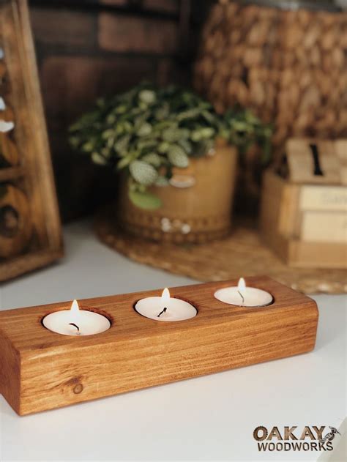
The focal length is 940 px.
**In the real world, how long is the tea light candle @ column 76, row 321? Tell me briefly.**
Around 4.2 cm, longest side.

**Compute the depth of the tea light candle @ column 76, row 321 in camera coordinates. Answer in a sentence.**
It's roughly 59.1 cm from the lens.

